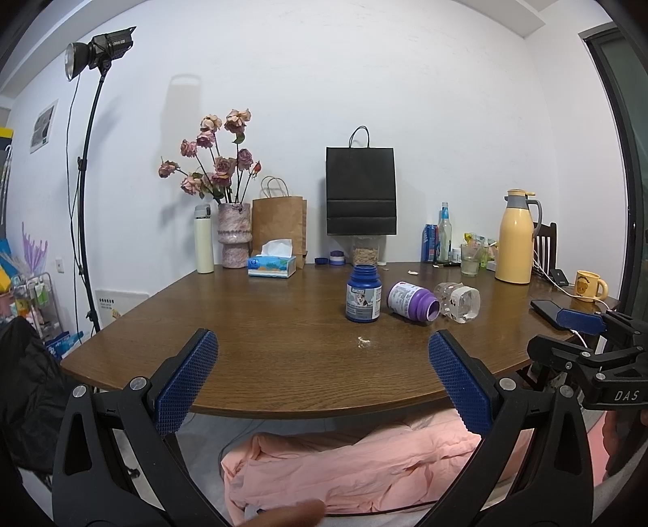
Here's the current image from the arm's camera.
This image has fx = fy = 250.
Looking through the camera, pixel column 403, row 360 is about 304mm away.
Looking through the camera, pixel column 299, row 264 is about 881mm away.
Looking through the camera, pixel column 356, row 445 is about 234mm away.
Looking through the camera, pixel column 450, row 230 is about 976mm away.
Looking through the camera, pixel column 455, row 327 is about 387mm away.
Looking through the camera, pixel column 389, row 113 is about 923mm away.
